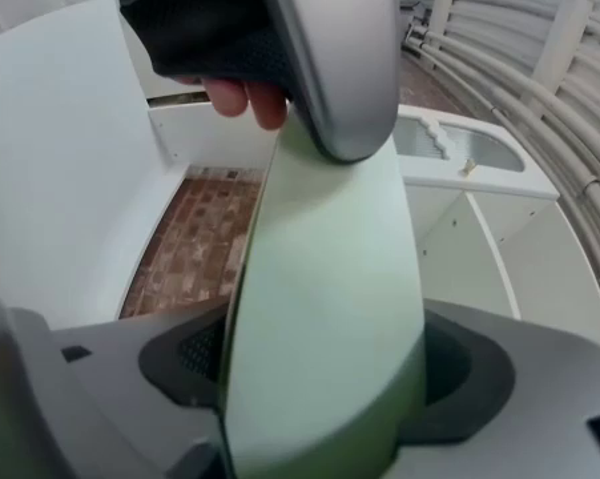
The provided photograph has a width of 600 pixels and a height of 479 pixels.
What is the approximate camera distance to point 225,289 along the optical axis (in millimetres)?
542

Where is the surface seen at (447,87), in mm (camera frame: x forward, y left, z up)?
(1332, -1484, 1467)

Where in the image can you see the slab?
[331, 302]

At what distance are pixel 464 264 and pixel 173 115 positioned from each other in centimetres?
83.1

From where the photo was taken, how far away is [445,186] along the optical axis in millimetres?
288

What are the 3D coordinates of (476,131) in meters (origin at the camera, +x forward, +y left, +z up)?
(0.379, -0.488, 0.278)

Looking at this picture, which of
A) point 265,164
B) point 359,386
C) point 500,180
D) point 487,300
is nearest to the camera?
point 359,386

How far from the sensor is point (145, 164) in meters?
0.554

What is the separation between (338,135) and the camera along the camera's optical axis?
0.174 feet

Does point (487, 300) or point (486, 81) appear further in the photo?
point (486, 81)

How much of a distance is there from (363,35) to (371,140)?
0.031 meters

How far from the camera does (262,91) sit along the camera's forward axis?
0.065m

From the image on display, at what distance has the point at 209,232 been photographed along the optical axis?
2.064ft

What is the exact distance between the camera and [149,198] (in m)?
0.593

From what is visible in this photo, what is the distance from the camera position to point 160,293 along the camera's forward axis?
1.748 ft

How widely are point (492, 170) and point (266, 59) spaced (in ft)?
1.534

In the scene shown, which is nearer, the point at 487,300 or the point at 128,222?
the point at 487,300

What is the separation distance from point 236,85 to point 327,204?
0.193 feet
